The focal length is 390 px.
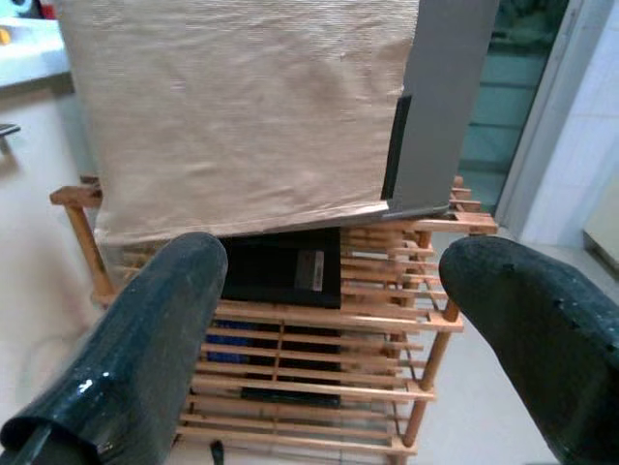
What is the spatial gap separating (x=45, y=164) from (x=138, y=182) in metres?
0.265

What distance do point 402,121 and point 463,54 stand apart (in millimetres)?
85

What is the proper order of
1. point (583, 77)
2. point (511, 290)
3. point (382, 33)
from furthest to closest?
point (583, 77) → point (382, 33) → point (511, 290)

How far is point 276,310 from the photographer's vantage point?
1.929 ft

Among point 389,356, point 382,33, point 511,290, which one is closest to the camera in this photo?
point 511,290

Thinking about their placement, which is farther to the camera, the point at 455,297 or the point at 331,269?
the point at 331,269

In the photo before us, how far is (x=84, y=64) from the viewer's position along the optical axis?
1.320ft

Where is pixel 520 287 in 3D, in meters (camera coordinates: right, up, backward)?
(0.040, -0.011, -0.074)

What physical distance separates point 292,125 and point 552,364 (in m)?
0.389

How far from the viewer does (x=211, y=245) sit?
9.5 cm

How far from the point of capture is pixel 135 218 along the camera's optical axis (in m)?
0.484

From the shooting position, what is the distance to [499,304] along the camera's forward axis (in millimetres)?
82

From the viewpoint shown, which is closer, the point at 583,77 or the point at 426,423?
the point at 426,423

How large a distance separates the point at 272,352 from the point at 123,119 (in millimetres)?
521

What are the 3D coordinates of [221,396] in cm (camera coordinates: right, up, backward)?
(-18.6, -35.5, -83.3)

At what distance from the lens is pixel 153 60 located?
40.4cm

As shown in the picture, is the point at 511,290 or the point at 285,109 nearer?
the point at 511,290

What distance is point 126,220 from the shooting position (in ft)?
1.590

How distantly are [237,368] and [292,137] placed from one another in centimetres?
52.4

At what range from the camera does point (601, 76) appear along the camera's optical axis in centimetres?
116.9

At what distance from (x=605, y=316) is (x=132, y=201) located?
493mm

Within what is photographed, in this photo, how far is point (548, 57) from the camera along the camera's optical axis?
1273 mm

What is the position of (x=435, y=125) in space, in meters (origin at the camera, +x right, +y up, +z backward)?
(0.137, 0.113, -0.421)
